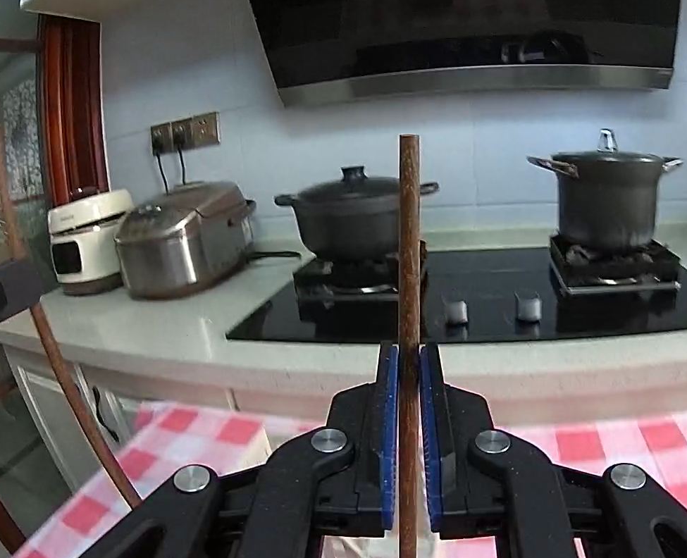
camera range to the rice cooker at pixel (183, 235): 84 centimetres
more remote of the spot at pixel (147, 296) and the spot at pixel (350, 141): the spot at pixel (350, 141)
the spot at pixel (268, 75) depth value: 103 centimetres
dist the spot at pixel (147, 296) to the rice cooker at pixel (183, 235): 16 centimetres
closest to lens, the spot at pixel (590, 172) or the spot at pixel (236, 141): the spot at pixel (590, 172)
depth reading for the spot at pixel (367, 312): 68 centimetres
